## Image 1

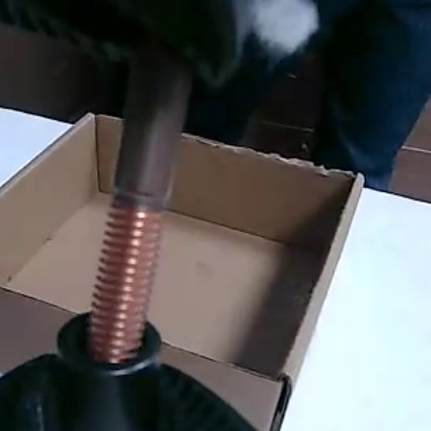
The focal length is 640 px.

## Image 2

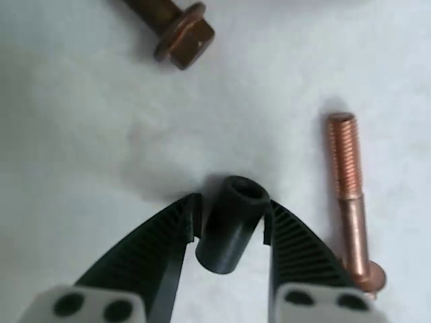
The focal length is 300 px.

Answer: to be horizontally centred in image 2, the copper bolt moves left.
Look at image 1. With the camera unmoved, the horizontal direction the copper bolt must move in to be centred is right.
